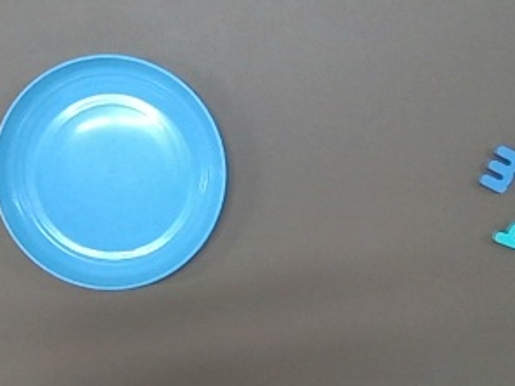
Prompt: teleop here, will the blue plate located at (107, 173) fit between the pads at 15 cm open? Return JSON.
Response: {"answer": false}

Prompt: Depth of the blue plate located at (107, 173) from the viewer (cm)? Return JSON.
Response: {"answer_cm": 58.7}

